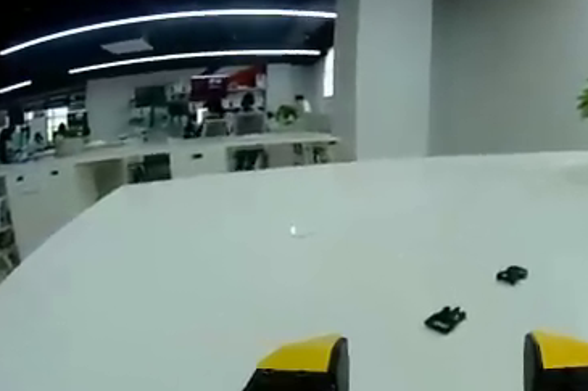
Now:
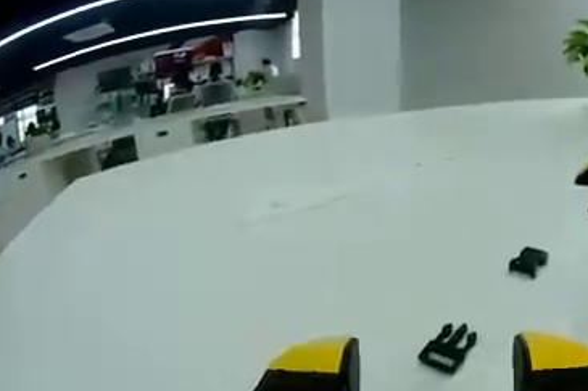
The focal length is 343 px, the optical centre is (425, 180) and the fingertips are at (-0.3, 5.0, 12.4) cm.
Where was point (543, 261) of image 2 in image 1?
[523, 276]
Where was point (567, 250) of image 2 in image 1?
[553, 272]
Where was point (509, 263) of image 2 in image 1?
[497, 275]
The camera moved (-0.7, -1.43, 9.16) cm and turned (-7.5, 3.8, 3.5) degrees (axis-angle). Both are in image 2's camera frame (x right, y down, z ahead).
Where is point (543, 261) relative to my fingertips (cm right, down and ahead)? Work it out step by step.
Match in image 1: (523, 276)
Lens distortion: small
Without the rotation = (523, 276) rotated by (7.5, -3.8, -3.5) degrees = (501, 223)
Disparity in x = 501 - 543 = -42 px
Pixels from centre = 501 - 425 = 76 px
Depth = (focal length * move right - pixels from centre * move ahead) / disparity = (343 * (-0.7) - 76 * 9.16) / (-42) = (-240.1 - 696.16) / (-42) = -936.26 / (-42) = 22.3 cm
Right of the camera: about 8.2 cm
Down from the camera: about 5.6 cm
From the fingertips = (right, down, depth) - fingertips = (8.2, 5.6, 22.3) - (-0.3, 5.0, 12.4) = (8.5, 0.6, 9.9) cm
If I closed now, would that point be between the fingertips? no
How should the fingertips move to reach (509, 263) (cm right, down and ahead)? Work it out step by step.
Match in image 1: (497, 275)
Lens distortion: small
Without the rotation = (497, 275) rotated by (7.5, -3.8, -3.5) degrees = (476, 224)
Disparity in y = 224 - 263 = -39 px
Pixels from centre = 224 - 180 = 44 px
Depth = (focal length * move down - pixels from centre * move ahead) / disparity = (343 * (-1.43) - 44 * 9.16) / (-39) = (-490.49 - 403.04) / (-39) = -893.53 / (-39) = 22.9 cm
Right of the camera: about 5.9 cm
Down from the camera: about 5.7 cm
From the fingertips = (right, down, depth) - fingertips = (5.9, 5.7, 22.9) - (-0.3, 5.0, 12.4) = (6.2, 0.7, 10.5) cm
If I closed now, would that point be between the fingertips? no
